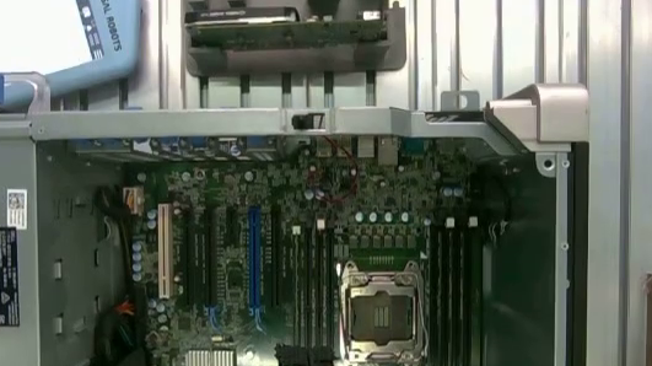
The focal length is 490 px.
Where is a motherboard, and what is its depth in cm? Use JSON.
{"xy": [339, 243], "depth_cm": 44.7}
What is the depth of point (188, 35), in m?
0.406
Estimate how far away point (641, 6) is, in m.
0.457
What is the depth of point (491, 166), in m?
0.412
